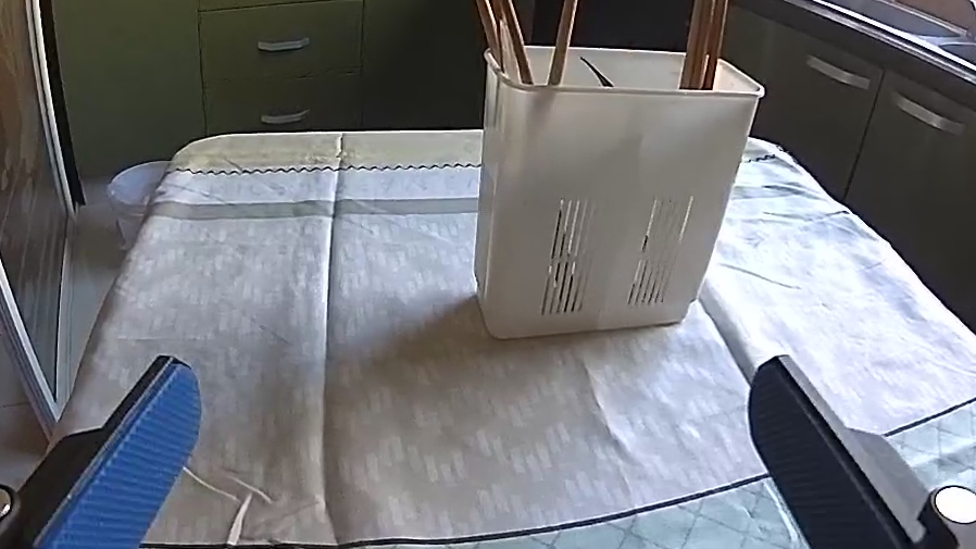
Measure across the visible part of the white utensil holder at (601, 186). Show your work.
Real size ≈ 16.2 cm
Opposite edges: (609, 328), (625, 50)
Size in the image = √((625 − 609)² + (328 − 50)²) = 278 px
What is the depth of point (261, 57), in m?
1.75
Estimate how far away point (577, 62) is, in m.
0.36
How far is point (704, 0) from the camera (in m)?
0.36
